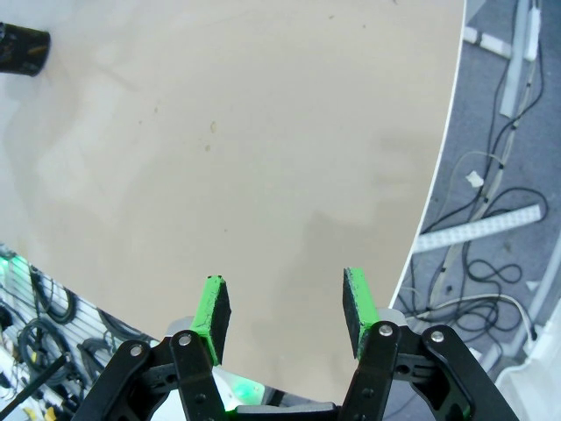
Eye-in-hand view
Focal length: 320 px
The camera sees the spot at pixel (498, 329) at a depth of 43.5 inches.
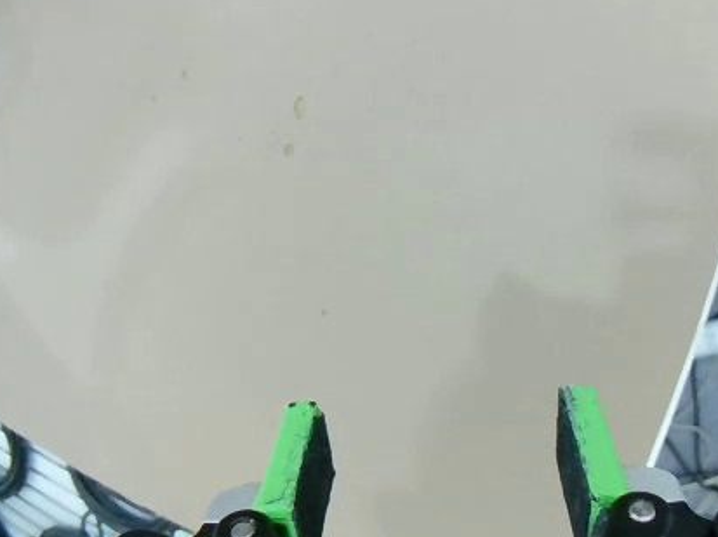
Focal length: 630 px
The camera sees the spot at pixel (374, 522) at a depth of 13.9 inches.
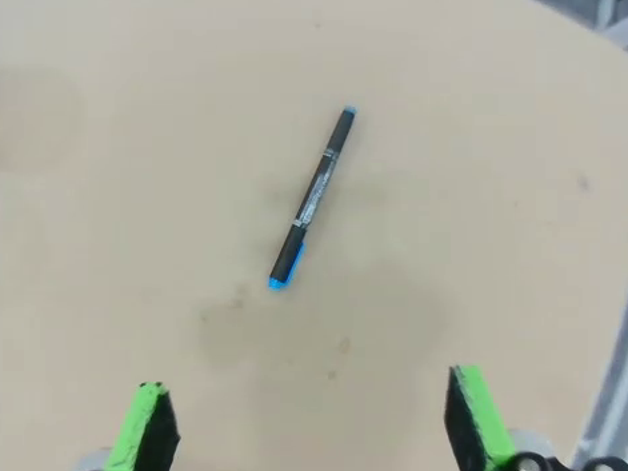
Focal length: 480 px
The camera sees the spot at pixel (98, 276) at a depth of 12.4 inches.
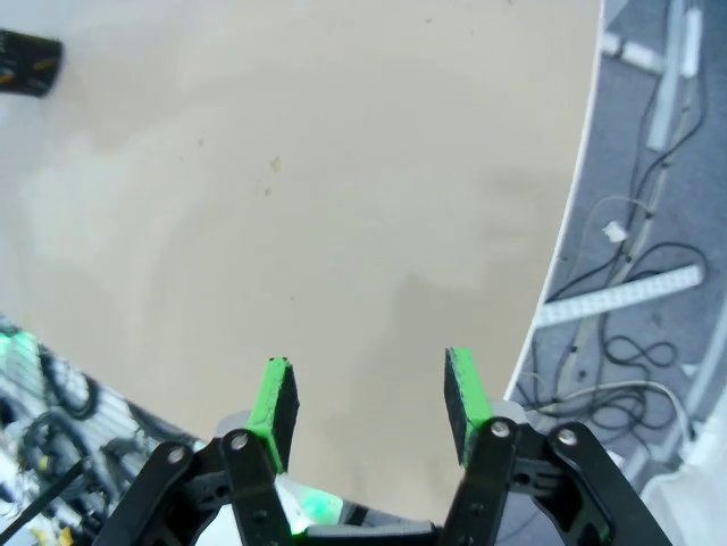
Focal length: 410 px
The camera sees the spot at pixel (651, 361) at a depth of 42.2 inches.
